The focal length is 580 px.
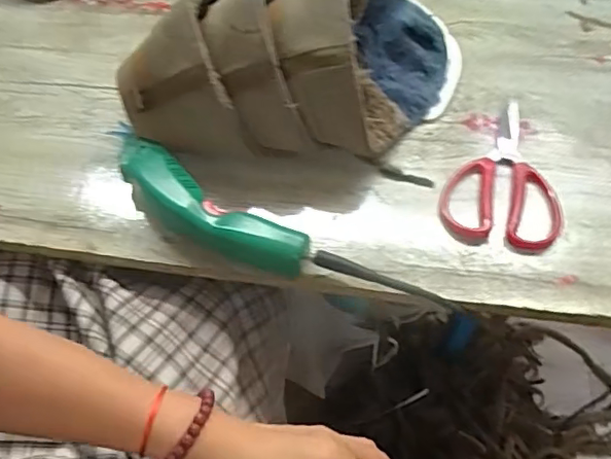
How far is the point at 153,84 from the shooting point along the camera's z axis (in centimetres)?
52.9

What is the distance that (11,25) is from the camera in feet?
2.42

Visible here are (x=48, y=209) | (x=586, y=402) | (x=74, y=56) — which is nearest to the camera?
(x=48, y=209)

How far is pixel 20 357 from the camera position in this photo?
0.35m

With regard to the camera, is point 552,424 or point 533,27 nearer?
point 533,27

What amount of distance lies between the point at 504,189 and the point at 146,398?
1.220 feet

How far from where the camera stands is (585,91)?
638mm

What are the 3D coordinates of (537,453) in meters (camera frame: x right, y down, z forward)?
(0.348, 0.336, 0.868)

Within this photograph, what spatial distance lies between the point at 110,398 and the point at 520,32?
62.2 centimetres

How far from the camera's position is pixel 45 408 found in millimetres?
356

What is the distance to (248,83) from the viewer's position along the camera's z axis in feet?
1.66

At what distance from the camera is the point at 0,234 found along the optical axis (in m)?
0.54

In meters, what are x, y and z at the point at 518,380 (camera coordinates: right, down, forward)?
(0.361, 0.255, 0.979)

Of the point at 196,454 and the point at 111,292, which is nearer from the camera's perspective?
the point at 196,454

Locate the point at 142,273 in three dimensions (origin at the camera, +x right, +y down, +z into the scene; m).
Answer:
(-0.152, 0.041, 0.539)

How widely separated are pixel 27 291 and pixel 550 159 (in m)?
0.53

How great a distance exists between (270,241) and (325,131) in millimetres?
123

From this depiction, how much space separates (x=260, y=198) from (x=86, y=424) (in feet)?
0.87

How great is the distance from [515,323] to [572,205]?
550 millimetres

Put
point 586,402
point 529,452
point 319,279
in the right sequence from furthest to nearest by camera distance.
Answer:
1. point 586,402
2. point 529,452
3. point 319,279

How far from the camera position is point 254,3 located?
0.49 metres

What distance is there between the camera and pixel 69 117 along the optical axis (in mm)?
627

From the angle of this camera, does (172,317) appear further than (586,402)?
No
